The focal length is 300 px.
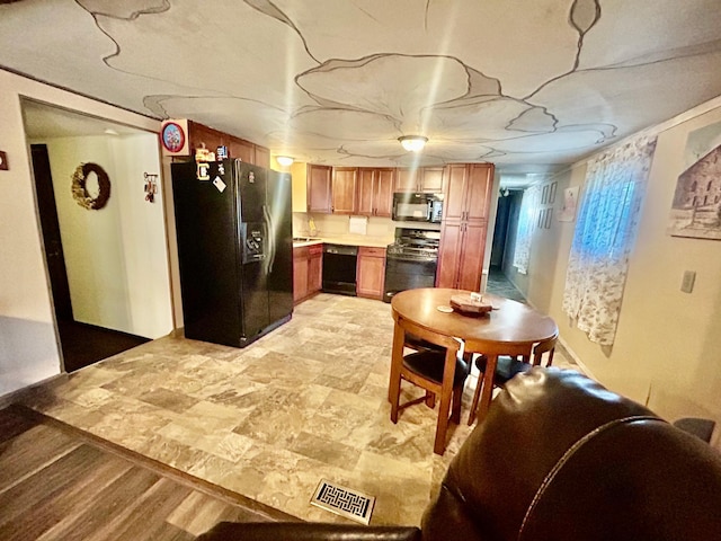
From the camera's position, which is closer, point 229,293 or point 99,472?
point 99,472

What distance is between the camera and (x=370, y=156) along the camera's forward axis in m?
4.04

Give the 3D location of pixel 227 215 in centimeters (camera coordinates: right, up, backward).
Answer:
(-124, 51, -279)

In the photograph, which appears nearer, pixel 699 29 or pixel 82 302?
pixel 699 29

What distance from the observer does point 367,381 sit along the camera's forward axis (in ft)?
8.43

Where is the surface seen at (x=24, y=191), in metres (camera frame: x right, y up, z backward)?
(-2.26, 0.53, -2.03)

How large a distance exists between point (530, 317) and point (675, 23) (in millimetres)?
1483

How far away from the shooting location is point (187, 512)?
141 cm

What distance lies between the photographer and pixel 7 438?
5.84ft

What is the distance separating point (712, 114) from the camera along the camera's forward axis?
1793 millimetres

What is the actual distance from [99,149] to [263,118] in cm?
185

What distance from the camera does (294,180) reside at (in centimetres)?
510

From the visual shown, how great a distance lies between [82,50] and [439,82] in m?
1.93

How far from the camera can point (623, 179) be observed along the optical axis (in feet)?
8.34

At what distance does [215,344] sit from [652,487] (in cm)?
331

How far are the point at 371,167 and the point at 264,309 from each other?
9.53 feet

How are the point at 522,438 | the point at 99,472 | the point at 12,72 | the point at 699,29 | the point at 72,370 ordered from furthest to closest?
the point at 72,370 → the point at 12,72 → the point at 99,472 → the point at 699,29 → the point at 522,438

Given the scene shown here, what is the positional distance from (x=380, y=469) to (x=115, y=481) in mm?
1371

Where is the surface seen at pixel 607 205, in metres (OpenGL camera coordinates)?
(2.23, 0.58, -2.72)

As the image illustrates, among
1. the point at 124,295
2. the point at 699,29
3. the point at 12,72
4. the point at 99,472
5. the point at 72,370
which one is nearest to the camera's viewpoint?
the point at 699,29

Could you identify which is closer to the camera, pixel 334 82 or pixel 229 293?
pixel 334 82

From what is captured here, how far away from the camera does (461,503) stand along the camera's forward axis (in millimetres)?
755

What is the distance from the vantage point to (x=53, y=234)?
138 inches
